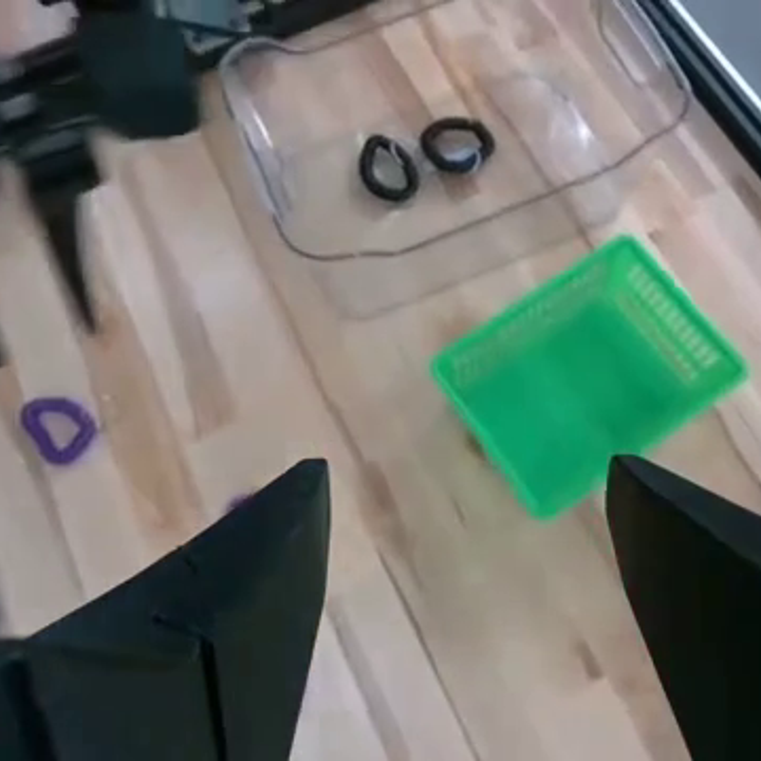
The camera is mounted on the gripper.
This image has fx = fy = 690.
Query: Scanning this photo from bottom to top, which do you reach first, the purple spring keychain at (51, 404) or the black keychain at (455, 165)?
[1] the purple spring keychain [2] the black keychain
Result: [1] the purple spring keychain
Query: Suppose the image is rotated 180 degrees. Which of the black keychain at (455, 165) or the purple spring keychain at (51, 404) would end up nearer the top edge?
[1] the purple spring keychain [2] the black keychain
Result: [1] the purple spring keychain
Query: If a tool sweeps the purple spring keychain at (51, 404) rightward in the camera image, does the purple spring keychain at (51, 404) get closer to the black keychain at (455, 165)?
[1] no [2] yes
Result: [2] yes
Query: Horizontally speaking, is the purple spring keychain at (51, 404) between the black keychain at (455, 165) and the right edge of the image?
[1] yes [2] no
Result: [2] no
